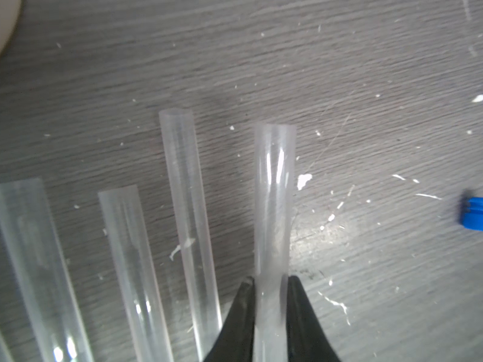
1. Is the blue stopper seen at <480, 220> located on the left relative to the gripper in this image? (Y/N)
N
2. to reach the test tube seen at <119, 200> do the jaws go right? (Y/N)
N
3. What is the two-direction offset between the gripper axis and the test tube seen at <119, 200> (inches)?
left 2.9 inches / up 1.2 inches
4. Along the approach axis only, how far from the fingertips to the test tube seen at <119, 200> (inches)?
approximately 1.0 inches
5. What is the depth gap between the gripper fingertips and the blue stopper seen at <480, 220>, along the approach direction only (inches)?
approximately 1.8 inches
